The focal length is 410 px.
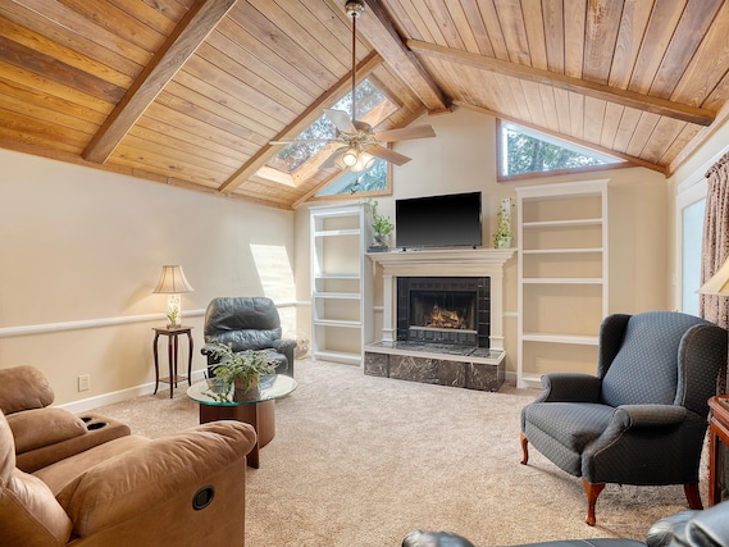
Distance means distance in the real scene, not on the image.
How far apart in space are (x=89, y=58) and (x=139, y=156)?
126cm

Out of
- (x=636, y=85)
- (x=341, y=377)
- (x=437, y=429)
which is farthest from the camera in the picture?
(x=341, y=377)

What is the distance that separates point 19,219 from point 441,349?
4286 millimetres

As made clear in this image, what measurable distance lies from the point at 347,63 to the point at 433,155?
1.77m

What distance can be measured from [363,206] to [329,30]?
2292mm

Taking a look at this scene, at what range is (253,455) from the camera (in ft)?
8.86

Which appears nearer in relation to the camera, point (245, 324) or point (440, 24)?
point (440, 24)

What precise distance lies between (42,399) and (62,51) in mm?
2310

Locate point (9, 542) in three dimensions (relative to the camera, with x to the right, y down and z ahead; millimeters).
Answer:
(-917, 695, 1053)

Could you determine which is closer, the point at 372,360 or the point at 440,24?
the point at 440,24

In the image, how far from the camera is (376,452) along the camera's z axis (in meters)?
2.93

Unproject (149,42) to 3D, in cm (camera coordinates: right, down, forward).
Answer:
(-157, -168, 298)

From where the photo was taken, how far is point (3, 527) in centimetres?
104

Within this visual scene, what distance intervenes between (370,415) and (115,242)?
9.87ft

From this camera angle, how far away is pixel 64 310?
3.67 meters

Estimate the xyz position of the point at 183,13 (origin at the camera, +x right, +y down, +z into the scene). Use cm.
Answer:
(-127, -182, 287)

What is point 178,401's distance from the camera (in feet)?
13.3

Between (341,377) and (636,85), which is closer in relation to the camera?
(636,85)

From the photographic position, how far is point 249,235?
5636mm

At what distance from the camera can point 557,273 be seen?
4698 mm

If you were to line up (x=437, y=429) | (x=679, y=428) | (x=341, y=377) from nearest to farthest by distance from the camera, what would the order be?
(x=679, y=428)
(x=437, y=429)
(x=341, y=377)

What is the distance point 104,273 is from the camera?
397cm

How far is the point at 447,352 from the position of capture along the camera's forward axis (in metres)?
4.70
